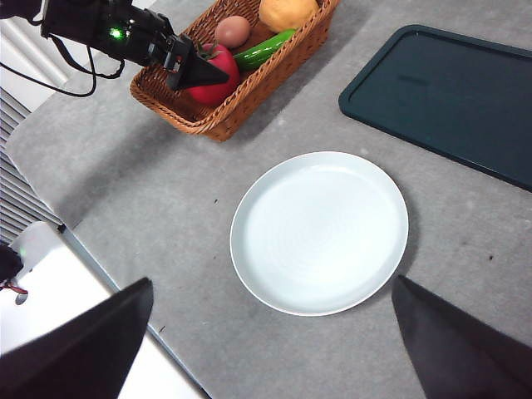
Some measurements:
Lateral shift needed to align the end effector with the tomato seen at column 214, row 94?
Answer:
left: 7.8 cm
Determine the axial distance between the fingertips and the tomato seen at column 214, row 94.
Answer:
~42.1 cm
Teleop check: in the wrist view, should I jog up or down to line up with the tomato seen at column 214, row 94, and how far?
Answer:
up: 2.0 cm
